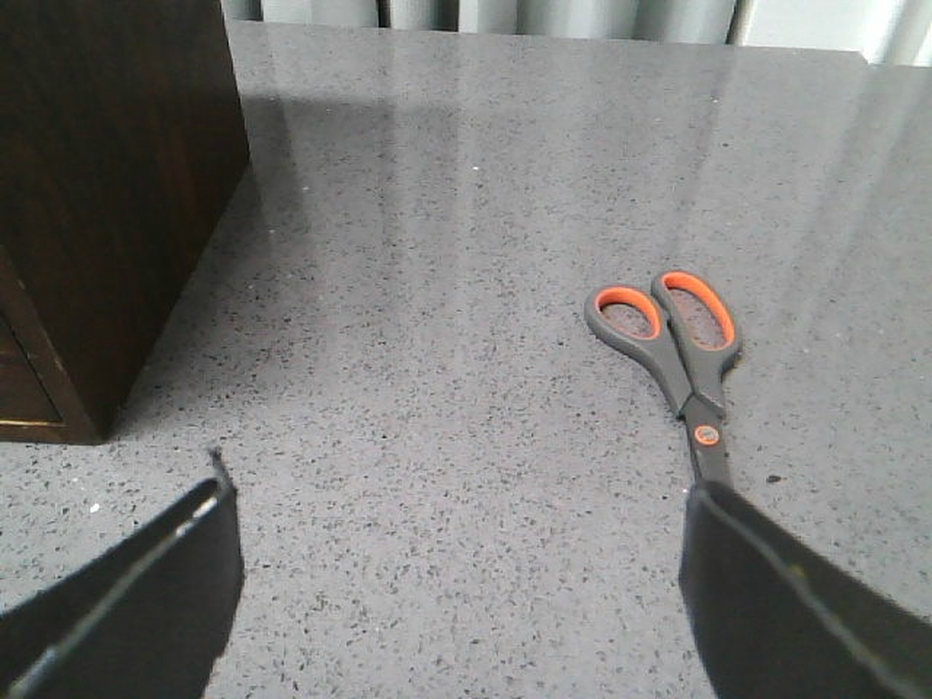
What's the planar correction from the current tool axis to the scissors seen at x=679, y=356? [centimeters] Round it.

right by 11, down by 7

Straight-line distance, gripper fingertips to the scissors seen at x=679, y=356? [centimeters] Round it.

27

